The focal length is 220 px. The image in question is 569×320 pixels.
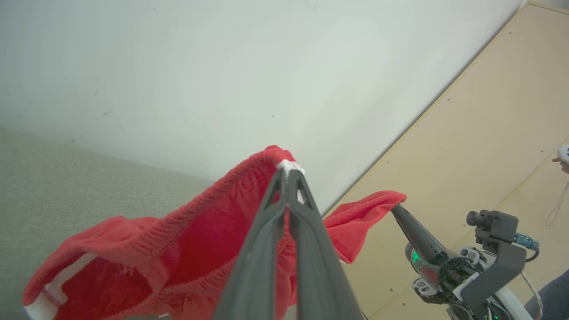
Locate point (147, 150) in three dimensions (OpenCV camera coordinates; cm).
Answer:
(-34.0, -0.8, 53.9)

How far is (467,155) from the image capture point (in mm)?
831

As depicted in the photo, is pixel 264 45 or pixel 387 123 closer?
pixel 264 45

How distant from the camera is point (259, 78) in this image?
1.936ft

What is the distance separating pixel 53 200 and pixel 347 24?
0.741 m

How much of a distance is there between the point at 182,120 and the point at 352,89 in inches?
23.76

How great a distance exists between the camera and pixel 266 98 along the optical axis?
0.641 m

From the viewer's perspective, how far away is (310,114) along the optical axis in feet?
2.561

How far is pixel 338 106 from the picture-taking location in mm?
833

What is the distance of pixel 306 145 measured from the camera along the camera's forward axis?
86.4cm

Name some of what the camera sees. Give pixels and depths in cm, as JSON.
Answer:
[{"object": "light wooden panel", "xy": [489, 110], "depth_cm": 80.3}]

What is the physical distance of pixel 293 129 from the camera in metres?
0.775

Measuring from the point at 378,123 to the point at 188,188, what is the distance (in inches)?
37.54

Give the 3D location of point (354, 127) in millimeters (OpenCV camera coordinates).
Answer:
(325, -116, 977)

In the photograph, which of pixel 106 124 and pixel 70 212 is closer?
pixel 70 212

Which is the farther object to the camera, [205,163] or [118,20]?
[205,163]

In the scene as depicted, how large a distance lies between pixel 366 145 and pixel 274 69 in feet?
2.405

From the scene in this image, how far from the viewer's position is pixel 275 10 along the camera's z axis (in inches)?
19.93
